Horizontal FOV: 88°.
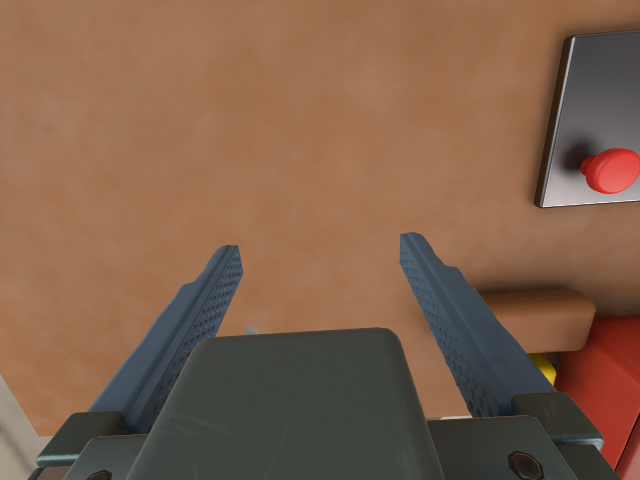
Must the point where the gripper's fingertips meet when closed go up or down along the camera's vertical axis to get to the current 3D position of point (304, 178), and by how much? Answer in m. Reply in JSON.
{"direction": "up", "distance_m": 0.060}

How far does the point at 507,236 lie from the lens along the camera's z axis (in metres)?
0.306

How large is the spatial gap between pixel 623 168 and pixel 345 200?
0.679 feet

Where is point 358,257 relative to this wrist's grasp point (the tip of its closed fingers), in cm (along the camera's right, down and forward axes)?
(3.7, 1.0, 14.7)

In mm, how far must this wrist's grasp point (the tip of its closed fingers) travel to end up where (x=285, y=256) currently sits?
151

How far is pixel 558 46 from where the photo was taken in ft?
0.803

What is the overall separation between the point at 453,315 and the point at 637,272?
34.6cm

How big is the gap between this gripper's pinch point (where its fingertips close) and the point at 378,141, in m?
0.145

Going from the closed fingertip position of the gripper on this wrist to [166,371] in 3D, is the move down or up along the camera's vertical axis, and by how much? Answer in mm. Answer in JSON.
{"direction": "down", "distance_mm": 29}

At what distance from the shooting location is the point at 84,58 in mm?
250

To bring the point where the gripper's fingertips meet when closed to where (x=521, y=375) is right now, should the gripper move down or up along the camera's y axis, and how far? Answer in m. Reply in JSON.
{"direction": "down", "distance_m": 0.025}

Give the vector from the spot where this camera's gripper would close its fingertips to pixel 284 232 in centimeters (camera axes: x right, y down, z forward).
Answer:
(-3.3, -1.4, 13.7)

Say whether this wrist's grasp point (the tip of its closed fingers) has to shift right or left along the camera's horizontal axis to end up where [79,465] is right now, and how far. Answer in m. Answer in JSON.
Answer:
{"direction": "left", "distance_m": 0.041}

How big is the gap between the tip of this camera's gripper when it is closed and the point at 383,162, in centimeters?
14.4

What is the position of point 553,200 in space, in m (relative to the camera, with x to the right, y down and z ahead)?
(0.198, -0.034, 0.280)

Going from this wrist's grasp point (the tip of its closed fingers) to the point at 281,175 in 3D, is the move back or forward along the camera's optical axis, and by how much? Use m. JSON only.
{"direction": "forward", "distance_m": 0.116}

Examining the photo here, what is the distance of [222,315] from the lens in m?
0.136

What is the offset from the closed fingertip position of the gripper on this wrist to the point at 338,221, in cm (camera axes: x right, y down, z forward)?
(1.7, -2.4, 13.3)

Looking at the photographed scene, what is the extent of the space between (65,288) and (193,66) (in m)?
0.255

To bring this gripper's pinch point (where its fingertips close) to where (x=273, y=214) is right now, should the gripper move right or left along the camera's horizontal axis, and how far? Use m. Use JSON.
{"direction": "left", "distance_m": 0.042}
